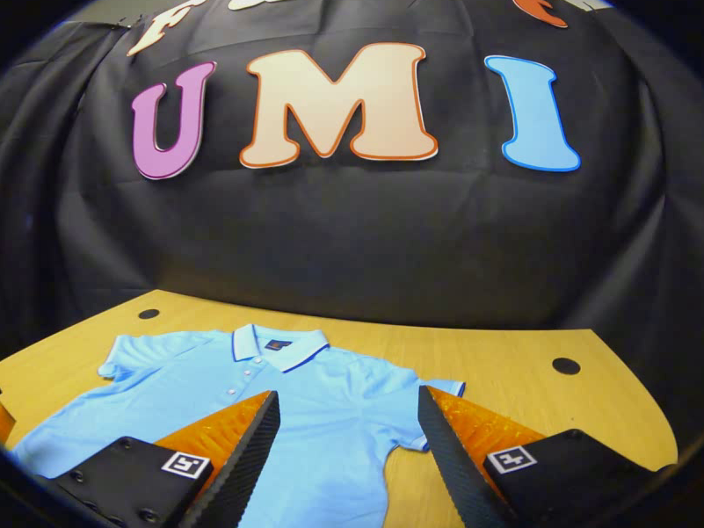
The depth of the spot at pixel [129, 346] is 37.6 centimeters.
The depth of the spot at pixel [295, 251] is 52.8 centimeters.
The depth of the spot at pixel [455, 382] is 33.9 centimeters.
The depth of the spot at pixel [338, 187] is 47.6 centimeters.
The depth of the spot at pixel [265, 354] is 41.8 centimeters.
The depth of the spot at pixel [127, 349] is 36.6 centimeters.
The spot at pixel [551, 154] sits 37.9 centimeters from the camera.
